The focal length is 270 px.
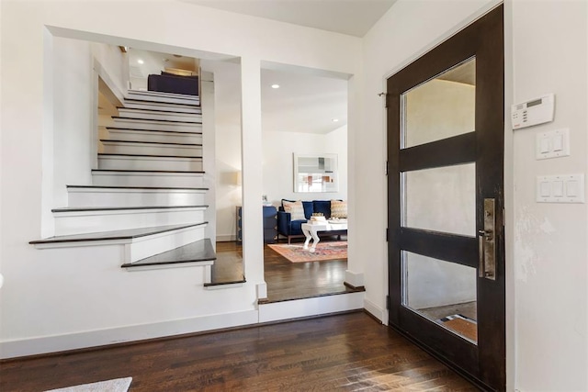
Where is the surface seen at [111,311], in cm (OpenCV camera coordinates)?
(-130, 82, 195)

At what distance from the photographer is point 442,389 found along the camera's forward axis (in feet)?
4.96

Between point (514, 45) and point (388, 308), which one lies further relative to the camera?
point (388, 308)

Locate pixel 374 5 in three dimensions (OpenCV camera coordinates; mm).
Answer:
(640, -1514, 2176)

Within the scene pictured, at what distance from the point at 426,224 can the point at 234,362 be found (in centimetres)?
161

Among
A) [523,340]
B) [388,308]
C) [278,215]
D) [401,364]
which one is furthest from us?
[278,215]

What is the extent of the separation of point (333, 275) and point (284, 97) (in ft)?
9.50

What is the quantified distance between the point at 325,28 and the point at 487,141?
175 cm

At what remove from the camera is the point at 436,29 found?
70.2 inches

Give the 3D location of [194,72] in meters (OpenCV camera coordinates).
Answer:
(-2.37, -2.93, 6.50)

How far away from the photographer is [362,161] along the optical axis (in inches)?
102

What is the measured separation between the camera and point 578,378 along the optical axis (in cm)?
110

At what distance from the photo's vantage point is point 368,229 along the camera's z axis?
8.27 feet

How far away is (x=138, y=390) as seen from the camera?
1.51 m

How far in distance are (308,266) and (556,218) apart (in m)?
2.78

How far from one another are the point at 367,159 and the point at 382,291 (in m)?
1.17

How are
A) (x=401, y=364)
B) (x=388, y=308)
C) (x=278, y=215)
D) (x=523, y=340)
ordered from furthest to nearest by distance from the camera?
(x=278, y=215) → (x=388, y=308) → (x=401, y=364) → (x=523, y=340)

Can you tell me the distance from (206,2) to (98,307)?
2398 mm

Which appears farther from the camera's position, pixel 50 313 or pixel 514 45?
pixel 50 313

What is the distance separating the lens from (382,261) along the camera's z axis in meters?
2.32

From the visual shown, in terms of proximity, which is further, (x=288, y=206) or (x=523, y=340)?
(x=288, y=206)

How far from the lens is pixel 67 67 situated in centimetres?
244

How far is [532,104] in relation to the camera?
4.07ft
